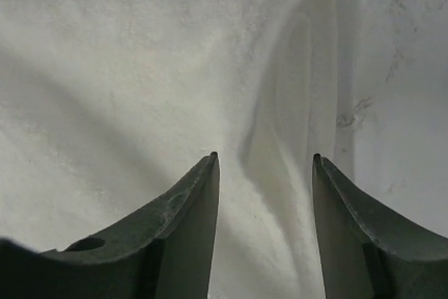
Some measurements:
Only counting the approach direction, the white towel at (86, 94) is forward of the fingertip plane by 78mm.
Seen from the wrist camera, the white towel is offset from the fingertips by 103mm to the left.
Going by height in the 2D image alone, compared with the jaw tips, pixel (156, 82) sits higher.
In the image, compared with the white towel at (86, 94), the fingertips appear lower.
